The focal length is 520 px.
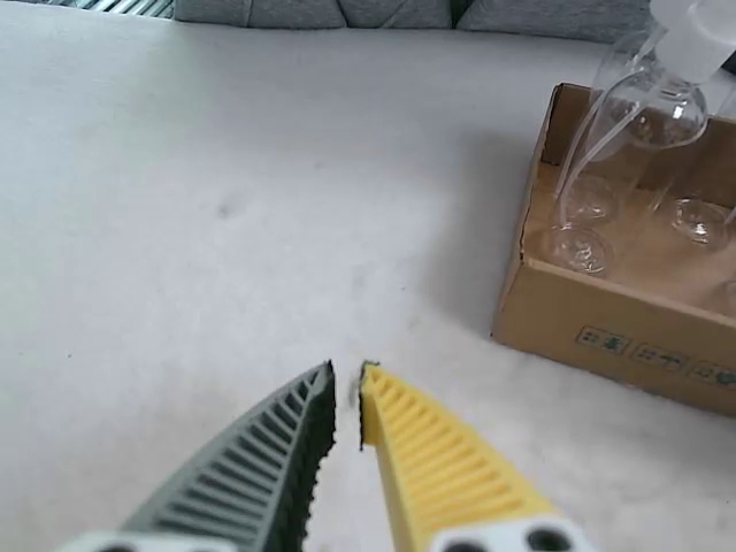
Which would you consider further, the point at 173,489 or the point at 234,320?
the point at 234,320

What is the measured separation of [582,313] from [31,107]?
445 millimetres

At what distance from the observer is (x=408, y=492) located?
92 mm

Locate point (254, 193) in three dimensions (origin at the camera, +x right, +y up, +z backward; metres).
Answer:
(-0.080, 0.056, -0.364)

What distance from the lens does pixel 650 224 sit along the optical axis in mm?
339

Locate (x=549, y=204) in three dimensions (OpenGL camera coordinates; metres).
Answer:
(0.122, 0.047, -0.353)

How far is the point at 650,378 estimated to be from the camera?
0.256 m

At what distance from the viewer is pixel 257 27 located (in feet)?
1.691

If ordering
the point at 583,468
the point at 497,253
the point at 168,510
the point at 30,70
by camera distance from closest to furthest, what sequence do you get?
the point at 168,510 → the point at 583,468 → the point at 497,253 → the point at 30,70

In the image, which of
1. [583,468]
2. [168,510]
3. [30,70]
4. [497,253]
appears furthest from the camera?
[30,70]

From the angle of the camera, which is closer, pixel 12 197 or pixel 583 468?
pixel 583 468

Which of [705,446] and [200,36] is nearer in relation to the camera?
[705,446]

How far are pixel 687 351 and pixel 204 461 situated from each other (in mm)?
220

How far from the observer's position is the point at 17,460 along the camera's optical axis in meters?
0.237

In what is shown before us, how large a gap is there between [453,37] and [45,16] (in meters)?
0.412

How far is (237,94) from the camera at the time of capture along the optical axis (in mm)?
445

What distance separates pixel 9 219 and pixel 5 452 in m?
0.171

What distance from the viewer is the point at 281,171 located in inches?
14.99

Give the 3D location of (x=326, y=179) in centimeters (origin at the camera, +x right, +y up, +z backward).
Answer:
(-3.1, 6.8, -37.6)

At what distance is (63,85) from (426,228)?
342 millimetres

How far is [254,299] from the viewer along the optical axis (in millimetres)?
303

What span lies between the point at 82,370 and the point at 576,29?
0.486 m

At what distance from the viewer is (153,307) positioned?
298 millimetres
